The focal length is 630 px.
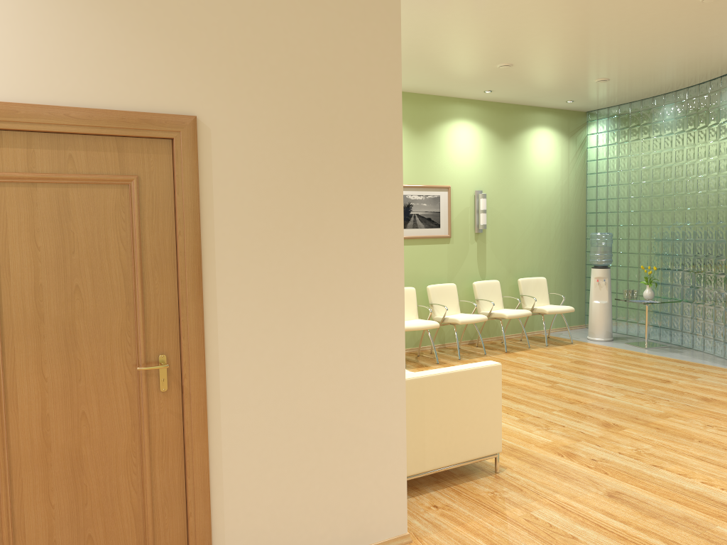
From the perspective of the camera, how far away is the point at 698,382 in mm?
6460

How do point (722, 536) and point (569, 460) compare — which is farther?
point (569, 460)

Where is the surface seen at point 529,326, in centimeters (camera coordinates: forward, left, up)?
(931, -245, -80)

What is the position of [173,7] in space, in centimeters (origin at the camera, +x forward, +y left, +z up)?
(255, 77, 108)

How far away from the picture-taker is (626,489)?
154 inches

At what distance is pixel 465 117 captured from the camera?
27.9 feet

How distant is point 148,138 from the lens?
8.34 ft

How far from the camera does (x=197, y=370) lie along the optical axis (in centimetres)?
267

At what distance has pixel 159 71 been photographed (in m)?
2.54

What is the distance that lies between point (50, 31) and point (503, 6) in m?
3.62

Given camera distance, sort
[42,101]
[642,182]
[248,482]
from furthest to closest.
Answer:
[642,182], [248,482], [42,101]

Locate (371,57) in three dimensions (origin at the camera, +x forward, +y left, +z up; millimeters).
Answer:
(3030, -39, 1037)

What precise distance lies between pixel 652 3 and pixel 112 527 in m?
5.12

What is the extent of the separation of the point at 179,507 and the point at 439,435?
1745 millimetres

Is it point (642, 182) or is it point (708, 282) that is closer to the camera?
point (708, 282)

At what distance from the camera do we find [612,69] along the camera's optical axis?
7000mm

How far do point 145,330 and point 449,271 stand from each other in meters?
6.27

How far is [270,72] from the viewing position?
2.78m

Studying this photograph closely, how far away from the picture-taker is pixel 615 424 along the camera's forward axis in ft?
16.9

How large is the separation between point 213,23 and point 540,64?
4.95 meters

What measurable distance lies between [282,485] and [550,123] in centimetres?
780

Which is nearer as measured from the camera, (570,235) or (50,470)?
(50,470)

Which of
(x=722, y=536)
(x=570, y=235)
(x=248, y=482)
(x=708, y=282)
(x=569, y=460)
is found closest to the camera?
(x=248, y=482)
